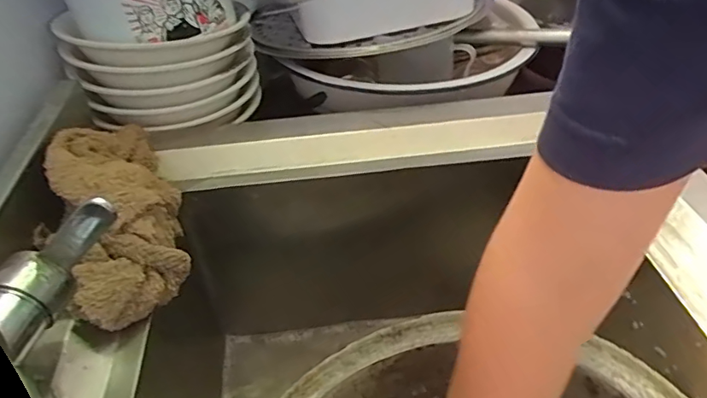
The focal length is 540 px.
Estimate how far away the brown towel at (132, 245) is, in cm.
41.4
